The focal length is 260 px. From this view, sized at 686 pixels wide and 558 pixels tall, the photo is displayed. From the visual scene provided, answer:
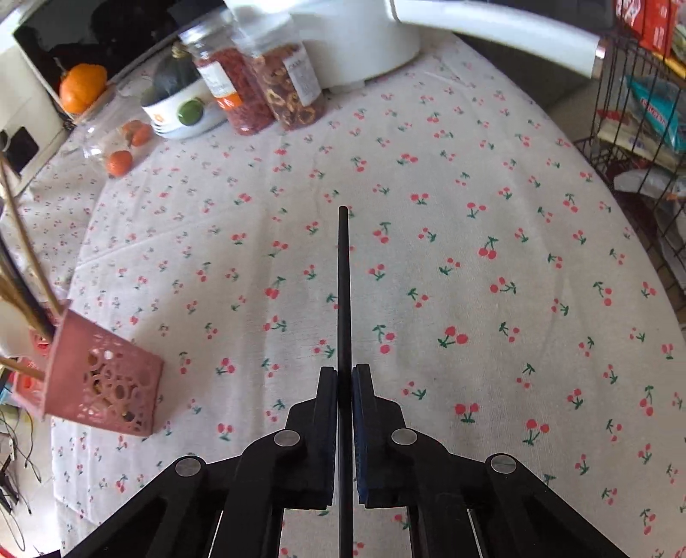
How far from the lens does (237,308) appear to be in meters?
0.226

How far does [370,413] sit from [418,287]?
12.3 cm

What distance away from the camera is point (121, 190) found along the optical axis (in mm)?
359

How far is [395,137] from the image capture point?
0.265 metres

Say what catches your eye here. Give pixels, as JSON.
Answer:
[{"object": "black chopstick", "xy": [343, 279]}]

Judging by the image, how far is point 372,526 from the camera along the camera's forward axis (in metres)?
0.139

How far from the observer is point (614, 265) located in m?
0.162

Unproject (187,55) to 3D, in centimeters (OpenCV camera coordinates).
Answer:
(-20.5, -30.3, 29.1)

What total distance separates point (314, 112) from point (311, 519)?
1.155ft

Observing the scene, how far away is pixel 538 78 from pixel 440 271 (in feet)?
2.371

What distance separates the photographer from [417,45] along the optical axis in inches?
11.69

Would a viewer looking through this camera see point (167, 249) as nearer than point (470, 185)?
No

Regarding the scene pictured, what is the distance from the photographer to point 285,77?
249mm

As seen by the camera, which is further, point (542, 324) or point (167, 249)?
point (167, 249)

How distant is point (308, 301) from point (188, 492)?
0.164 metres

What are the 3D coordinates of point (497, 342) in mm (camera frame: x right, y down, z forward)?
(89, 31, 169)

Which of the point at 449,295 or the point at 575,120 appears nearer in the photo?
the point at 449,295

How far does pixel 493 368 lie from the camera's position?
6.43 inches
